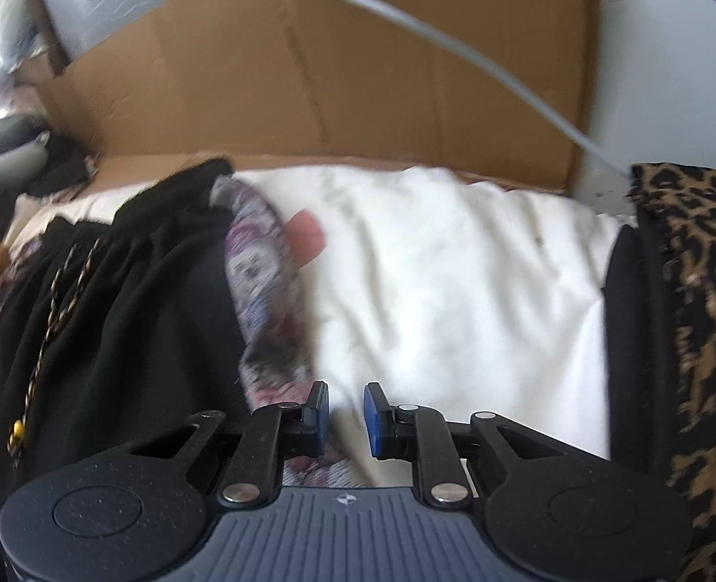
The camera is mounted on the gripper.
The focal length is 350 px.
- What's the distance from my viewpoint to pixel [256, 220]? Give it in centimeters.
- around 21.2 cm
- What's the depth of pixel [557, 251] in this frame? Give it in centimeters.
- around 19.3 cm
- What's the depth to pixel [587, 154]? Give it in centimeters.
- around 20.5 cm
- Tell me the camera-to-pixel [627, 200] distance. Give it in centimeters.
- around 20.5 cm
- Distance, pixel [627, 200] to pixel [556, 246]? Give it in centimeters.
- around 9.1 cm
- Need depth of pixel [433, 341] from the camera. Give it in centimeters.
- around 17.6 cm
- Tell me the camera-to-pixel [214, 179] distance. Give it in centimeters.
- around 24.3 cm
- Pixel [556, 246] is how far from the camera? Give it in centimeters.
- around 19.5 cm
